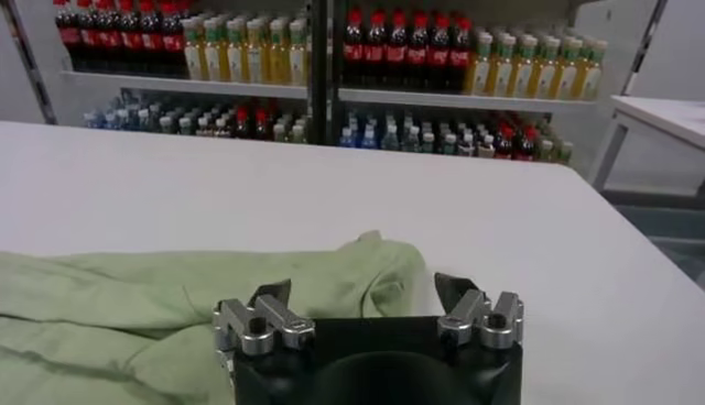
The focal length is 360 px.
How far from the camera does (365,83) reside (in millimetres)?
1268

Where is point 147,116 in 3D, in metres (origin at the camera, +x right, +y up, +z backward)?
(-0.782, 0.349, -1.358)

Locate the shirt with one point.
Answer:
[332,275]

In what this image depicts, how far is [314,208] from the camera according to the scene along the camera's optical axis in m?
0.452

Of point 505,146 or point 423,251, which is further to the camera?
point 505,146

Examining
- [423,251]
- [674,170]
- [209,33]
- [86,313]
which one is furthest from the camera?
[674,170]

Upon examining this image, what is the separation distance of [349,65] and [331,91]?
0.123 m

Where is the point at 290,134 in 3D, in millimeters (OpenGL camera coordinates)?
(-244, 280, -1377)

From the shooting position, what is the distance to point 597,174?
1149 millimetres

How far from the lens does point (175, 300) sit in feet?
0.997

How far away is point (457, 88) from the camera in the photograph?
127.7 cm

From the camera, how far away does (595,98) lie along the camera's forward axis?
1247mm

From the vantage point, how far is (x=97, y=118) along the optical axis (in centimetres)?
138.1

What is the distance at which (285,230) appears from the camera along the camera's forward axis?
1.354 ft

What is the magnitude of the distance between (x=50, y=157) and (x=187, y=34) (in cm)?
86.9

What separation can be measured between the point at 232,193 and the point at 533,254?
0.370 meters

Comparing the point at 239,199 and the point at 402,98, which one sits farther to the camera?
the point at 402,98

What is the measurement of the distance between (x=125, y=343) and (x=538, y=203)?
1.597ft
